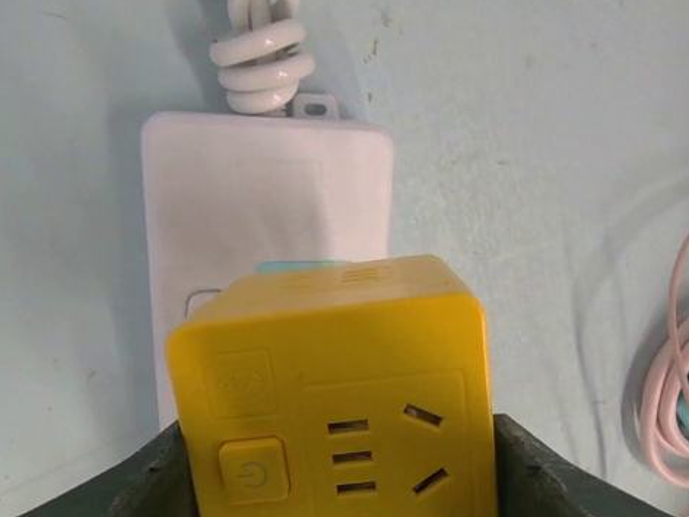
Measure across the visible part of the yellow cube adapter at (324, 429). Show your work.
Physical size: about 5.6 cm
Opposite edges: (187, 444), (491, 412)
Apparent size = sqrt((491 - 187)^2 + (444 - 412)^2) = 306 px
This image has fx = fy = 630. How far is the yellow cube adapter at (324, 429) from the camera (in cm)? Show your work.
Depth = focal length * physical size / apparent size = 630 * 5.6 / 306 = 11.5 cm
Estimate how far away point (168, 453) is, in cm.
11.1
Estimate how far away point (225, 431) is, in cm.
11.4
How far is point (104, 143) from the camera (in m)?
0.20
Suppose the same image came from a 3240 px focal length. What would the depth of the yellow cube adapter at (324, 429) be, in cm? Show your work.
Depth = focal length * physical size / apparent size = 3240 * 5.6 / 306 = 59.3 cm
